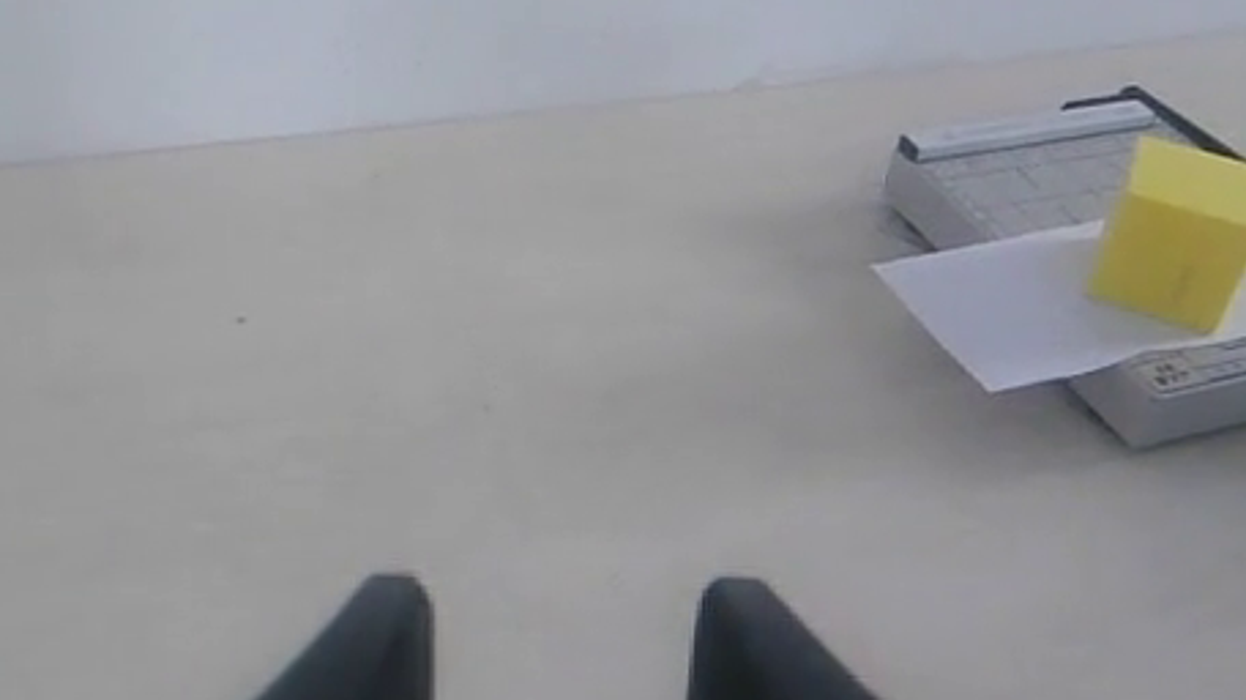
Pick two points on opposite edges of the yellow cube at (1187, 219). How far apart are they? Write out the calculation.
True span ~ 8.0 cm
Edge pixels: (1157, 315), (1209, 153)
Span in pixels = sqrt((1209 - 1157)**2 + (315 - 153)**2) = 170 px
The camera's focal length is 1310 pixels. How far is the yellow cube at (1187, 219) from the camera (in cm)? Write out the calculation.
Distance = focal length * true span / span in pixels = 1310 * 8.0 / 170 = 61.6 cm
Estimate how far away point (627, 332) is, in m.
0.67
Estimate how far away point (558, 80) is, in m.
0.81
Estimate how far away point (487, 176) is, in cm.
76.7
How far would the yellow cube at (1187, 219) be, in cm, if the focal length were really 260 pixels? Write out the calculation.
Distance = focal length * true span / span in pixels = 260 * 8.0 / 170 = 12.2 cm
